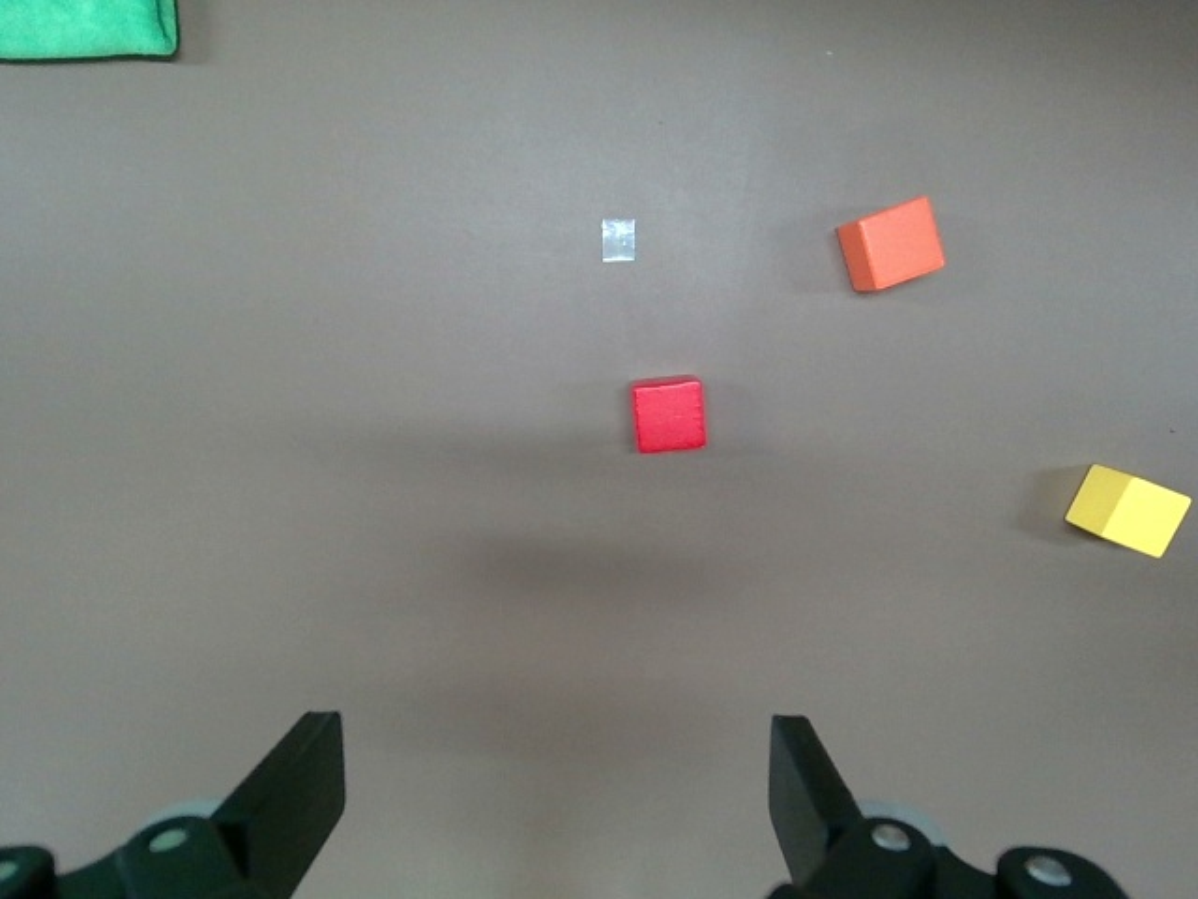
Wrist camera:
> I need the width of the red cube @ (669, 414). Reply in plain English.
I'd estimate 5.2 centimeters.
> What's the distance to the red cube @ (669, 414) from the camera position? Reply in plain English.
I'd estimate 52.0 centimeters.
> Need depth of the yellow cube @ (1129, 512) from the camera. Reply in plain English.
It's roughly 51.6 centimeters from the lens.
